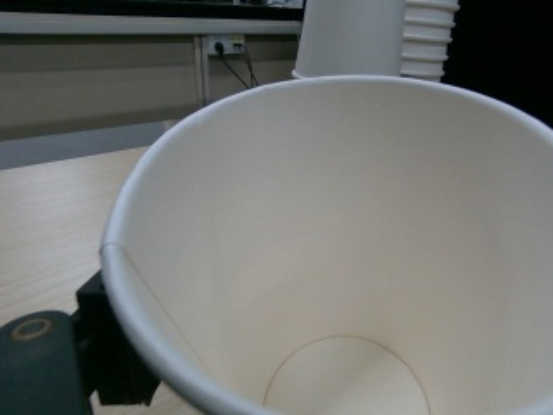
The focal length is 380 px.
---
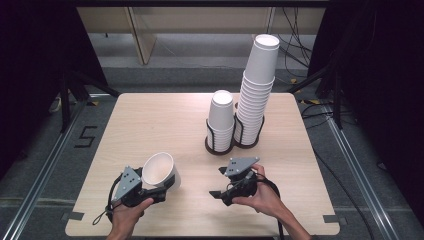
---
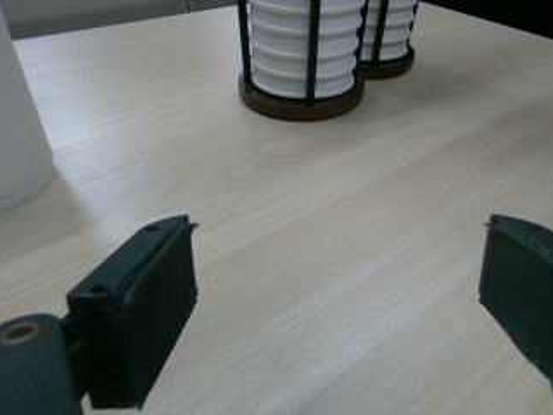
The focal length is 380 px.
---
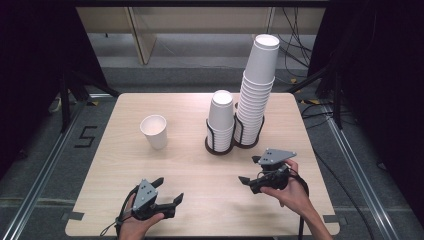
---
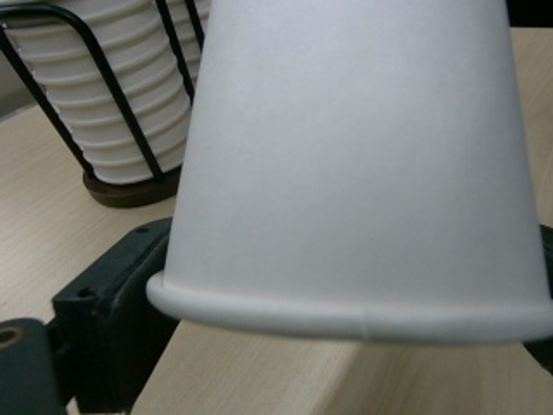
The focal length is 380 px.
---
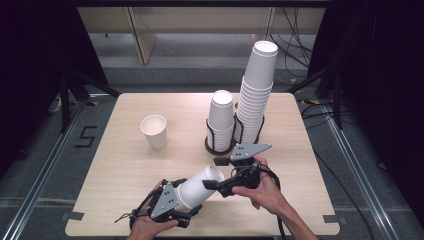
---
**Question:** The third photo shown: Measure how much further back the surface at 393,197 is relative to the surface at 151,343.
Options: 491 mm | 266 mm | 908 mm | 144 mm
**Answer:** 144 mm

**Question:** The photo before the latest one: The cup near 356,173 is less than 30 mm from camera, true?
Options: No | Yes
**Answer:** No

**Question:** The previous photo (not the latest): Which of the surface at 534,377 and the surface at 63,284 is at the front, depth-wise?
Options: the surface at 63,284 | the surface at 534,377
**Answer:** the surface at 534,377

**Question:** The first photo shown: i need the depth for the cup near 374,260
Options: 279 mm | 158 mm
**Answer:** 158 mm

